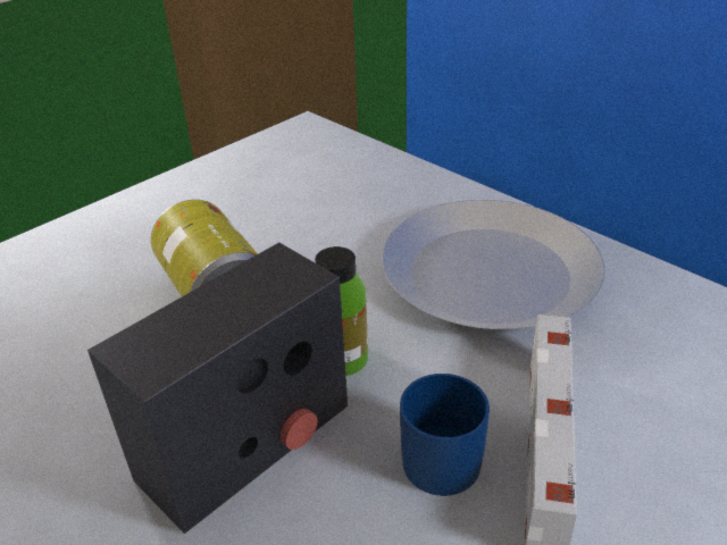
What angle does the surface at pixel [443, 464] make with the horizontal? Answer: 89 deg
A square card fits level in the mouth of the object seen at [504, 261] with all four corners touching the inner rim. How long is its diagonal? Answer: 19.7 cm
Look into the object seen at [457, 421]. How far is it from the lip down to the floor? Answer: 5.1 cm
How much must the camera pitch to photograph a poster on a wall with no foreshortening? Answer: 37 deg
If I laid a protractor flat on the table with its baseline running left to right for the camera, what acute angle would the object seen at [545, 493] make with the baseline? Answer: 78 deg
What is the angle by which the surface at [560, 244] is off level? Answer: 34 deg
